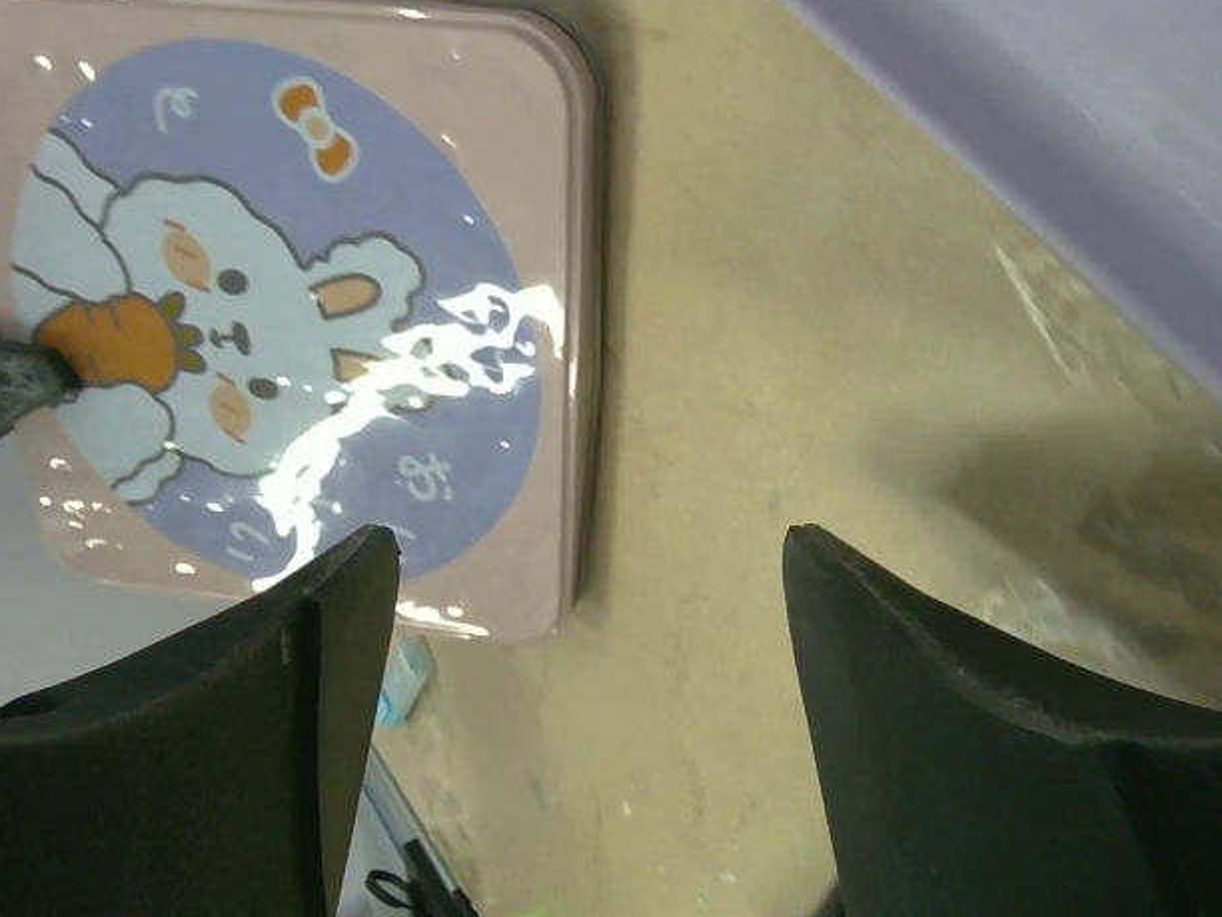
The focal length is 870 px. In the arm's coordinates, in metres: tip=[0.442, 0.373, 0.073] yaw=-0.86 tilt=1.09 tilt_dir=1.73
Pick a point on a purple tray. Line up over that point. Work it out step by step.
Purple tray: pixel (1179, 98)
Going straight down, the gripper lands at: (823, 469)
Offset right in the picture: about 0.054 m
Offset up in the picture: about 0.071 m
Picture right, in the arm's axes = (cos(yaw), sin(yaw)) = (cos(-0.86), sin(-0.86)) = (0.652, -0.758)
Picture up, in the arm's axes = (-sin(yaw), cos(yaw)) = (0.758, 0.652)
Move = offset right * picture right + offset up * picture up = 0.054 * (0.652, -0.758) + 0.071 * (0.758, 0.652) = (0.089, 0.005) m
Goal = tip + move = (0.442, 0.373) + (0.089, 0.005) = (0.531, 0.378) m
Length of the move = sqrt(0.089^2 + 0.005^2) = 0.089 m
Lined up before the move (within 0.02 m)? 0.089 >= 0.02, so no
